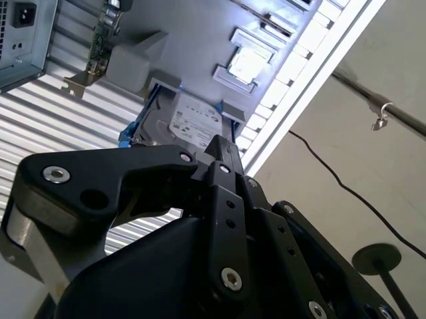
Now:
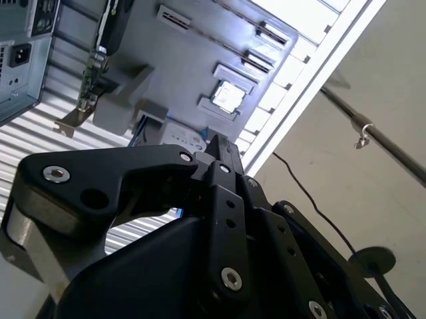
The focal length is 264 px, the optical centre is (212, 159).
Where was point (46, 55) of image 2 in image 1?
[52, 20]
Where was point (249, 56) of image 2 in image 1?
[271, 17]
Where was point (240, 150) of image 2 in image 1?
[256, 127]
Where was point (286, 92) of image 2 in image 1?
[306, 61]
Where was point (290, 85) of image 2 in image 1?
[311, 54]
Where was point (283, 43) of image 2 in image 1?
[308, 3]
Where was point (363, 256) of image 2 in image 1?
[367, 254]
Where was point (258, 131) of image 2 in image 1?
[275, 106]
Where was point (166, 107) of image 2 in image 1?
[179, 78]
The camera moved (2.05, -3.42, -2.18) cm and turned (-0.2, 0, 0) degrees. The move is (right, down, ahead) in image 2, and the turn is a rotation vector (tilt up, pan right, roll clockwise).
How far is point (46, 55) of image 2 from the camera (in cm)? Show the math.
Match in image 1: (52, 20)
Lens distortion: small
Without the rotation = (52, 20) rotated by (0.2, 0, 0) degrees = (52, 19)
Disparity in y = 19 − 55 = -36 px
Pixels from centre = 19 − 159 = -140 px
Depth = (focal length × move down − pixels from centre × move ahead) ÷ disparity = (264 × (-3.42) − (-140) × (-2.18)) ÷ (-36) = (-902.88 − 305.2) ÷ (-36) = -1208.08 ÷ (-36) = 33.6 cm
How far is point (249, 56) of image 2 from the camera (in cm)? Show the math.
Match in image 1: (271, 17)
Lens distortion: small
Without the rotation = (271, 17) rotated by (0.2, 0, 0) degrees = (271, 16)
Disparity in y = 16 − 56 = -40 px
Pixels from centre = 16 − 159 = -143 px
Depth = (focal length × move down − pixels from centre × move ahead) ÷ disparity = (264 × (-3.42) − (-143) × (-2.18)) ÷ (-40) = (-902.88 − 311.74) ÷ (-40) = -1214.62 ÷ (-40) = 30.4 cm
